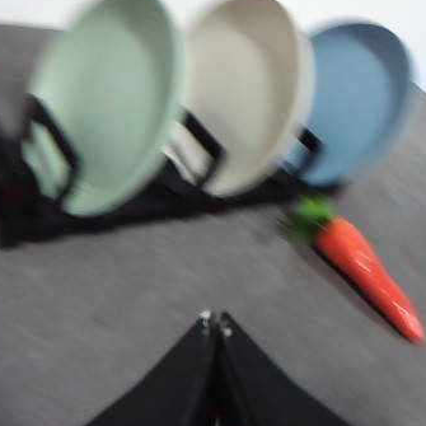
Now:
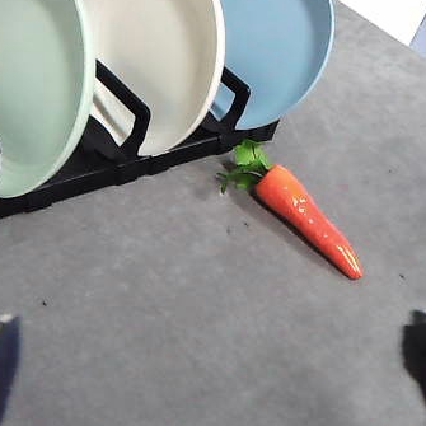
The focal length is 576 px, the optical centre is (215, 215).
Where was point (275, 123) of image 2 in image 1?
[341, 181]
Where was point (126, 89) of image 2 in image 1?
[205, 130]
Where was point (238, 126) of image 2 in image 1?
[305, 179]
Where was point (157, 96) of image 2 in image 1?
[233, 140]
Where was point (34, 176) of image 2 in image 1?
[105, 199]
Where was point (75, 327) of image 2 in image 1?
[124, 347]
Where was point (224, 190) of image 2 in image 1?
[284, 236]
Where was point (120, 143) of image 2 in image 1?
[189, 180]
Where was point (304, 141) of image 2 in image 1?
[367, 203]
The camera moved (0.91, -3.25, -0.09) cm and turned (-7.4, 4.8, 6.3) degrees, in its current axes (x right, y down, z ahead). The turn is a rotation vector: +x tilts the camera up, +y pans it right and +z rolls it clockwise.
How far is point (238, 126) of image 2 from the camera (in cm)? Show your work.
Match in image 1: (305, 179)
Lens distortion: small
With the camera's turn undone = (305, 179) rotated by (7.4, -4.8, -6.3) degrees = (249, 97)
Shift in y = 97 − 126 = -29 px
Pixels from centre = 97 − 215 = -118 px
Depth = (focal length × move down − pixels from centre × move ahead) / shift = (576 × (-3.25) − (-118) × (-0.09)) / (-29) = (-1872 − 10.62) / (-29) = -1882.62 / (-29) = 64.9 cm
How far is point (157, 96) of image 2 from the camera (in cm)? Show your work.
Match in image 1: (233, 140)
Lens distortion: small
With the camera's turn undone = (233, 140) rotated by (7.4, -4.8, -6.3) degrees = (172, 64)
Shift in y = 64 − 96 = -32 px
Pixels from centre = 64 − 215 = -151 px
Depth = (focal length × move down − pixels from centre × move ahead) / shift = (576 × (-3.25) − (-151) × (-0.09)) / (-32) = (-1872 − 13.59) / (-32) = -1885.59 / (-32) = 58.9 cm
